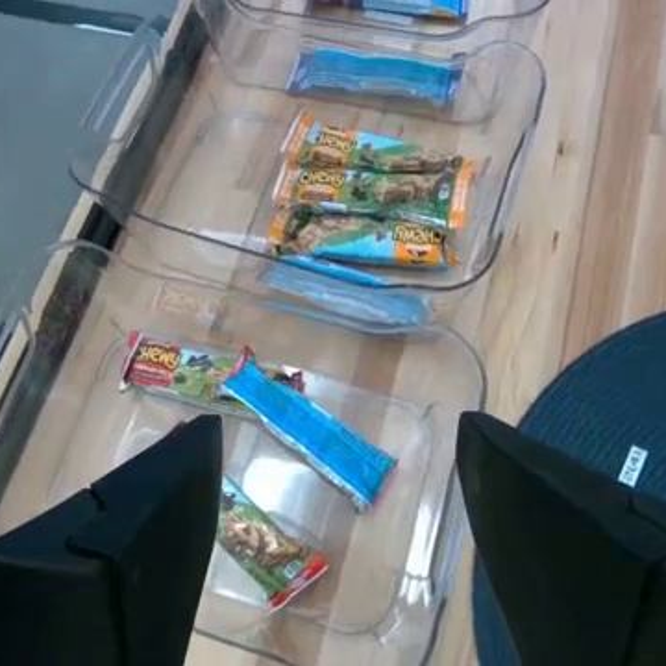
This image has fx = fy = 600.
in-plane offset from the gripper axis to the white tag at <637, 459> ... 199 millimetres to the right, then 135 millimetres down.
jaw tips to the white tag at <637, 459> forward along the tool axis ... 216 millimetres.
